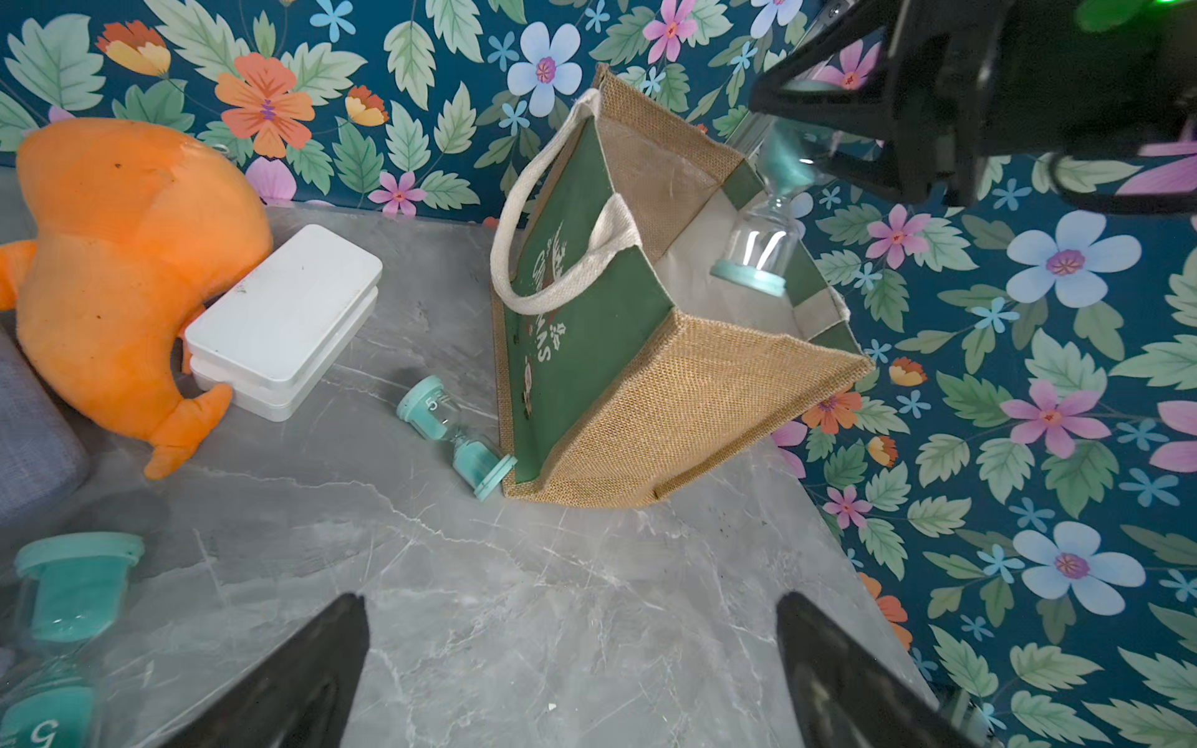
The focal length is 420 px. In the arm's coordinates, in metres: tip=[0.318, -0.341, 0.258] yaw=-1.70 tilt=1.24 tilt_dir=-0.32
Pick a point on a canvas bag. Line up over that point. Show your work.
Canvas bag: at (679, 402)
Going straight down, the gripper lands at: (387, 710)
Gap right in the image ≈ 0.116 m
Gap up in the image ≈ 0.148 m
Image right, in the arm's axes = (cos(yaw), sin(yaw)) = (cos(-1.70), sin(-1.70)) = (-0.129, -0.992)
Image up, in the arm's axes = (-sin(yaw), cos(yaw)) = (0.992, -0.129)
Move = gap right · image right + gap up · image up = 0.116 · (-0.129, -0.992) + 0.148 · (0.992, -0.129) = (0.132, -0.134) m
New position = tip + move = (0.318, -0.341) + (0.132, -0.134) = (0.450, -0.475) m
Length of the move = √(0.132² + (-0.134)²) = 0.188 m
Lined up already (within 0.02 m)? 0.188 ≥ 0.02, so no
